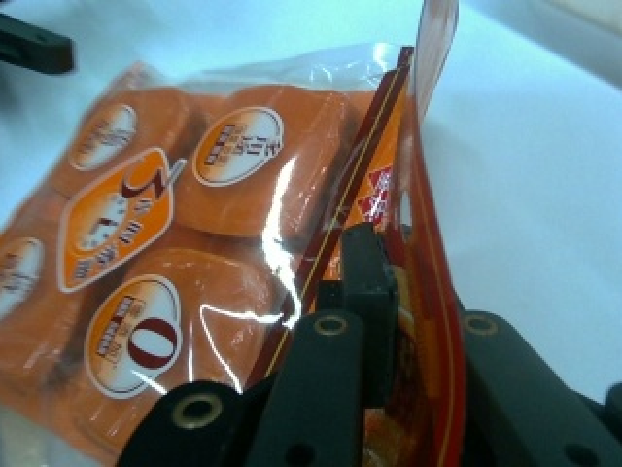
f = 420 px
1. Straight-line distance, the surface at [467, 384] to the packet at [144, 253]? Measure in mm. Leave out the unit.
124
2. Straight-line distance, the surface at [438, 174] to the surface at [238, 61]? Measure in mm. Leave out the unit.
132
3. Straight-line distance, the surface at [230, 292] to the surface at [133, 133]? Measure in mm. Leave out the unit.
99
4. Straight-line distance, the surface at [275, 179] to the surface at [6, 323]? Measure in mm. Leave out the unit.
110
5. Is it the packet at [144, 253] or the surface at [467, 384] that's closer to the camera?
surface at [467, 384]
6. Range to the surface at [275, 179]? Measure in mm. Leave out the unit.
145
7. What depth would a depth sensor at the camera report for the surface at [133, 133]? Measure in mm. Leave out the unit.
184
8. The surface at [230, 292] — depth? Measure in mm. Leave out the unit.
125
